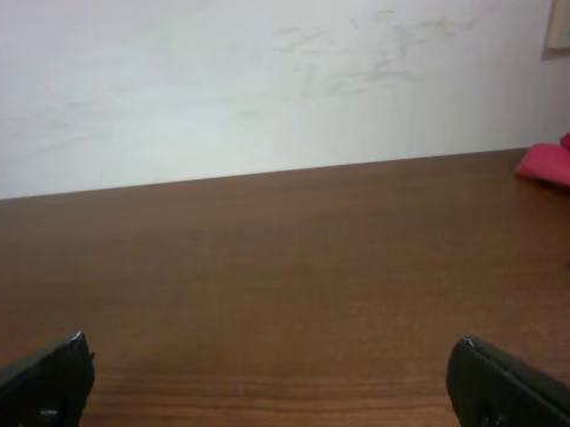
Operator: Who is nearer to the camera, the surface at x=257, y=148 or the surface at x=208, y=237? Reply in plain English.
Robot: The surface at x=208, y=237 is closer to the camera.
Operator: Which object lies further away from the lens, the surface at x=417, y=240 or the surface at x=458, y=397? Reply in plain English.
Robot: That's the surface at x=417, y=240.
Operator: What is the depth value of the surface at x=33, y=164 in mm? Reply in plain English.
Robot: Its depth is about 639 mm.
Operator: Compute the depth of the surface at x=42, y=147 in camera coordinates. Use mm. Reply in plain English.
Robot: Looks like 622 mm.
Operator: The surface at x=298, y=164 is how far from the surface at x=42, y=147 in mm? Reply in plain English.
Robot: Roughly 428 mm in a straight line.
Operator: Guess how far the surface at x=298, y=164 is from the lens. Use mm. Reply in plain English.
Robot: Depth: 624 mm.
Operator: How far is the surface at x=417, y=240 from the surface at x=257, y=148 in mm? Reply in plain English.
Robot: Roughly 298 mm in a straight line.
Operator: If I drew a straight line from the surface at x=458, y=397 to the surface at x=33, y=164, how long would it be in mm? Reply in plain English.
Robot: 733 mm
